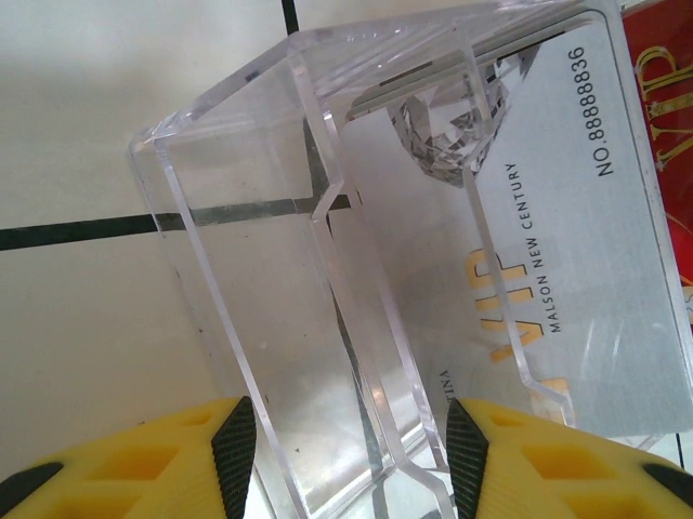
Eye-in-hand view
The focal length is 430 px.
1. From this vantage point, how far off is the point at (589,105)? Use centimeters. Just the number.
8.1
2. Camera-to-point at (104,418) range? Use centimeters. Just the number.
8.4
3. What's the distance from my viewpoint to the point at (152,71)? Use centimeters. Just the number.
9.3
4. What's the z-distance of the point at (400,437) from the camera? Use centimeters. Just the number.
12.3
5. Distance of the point at (156,38) from the lens? Use centimeters. Just the number.
9.4
6. Guess how far the point at (53,411) is from the lens. Use centimeters. Just the number.
8.0
7. 10 cm — is the point at (227,479) closer than that to the camera? Return a boolean.
True
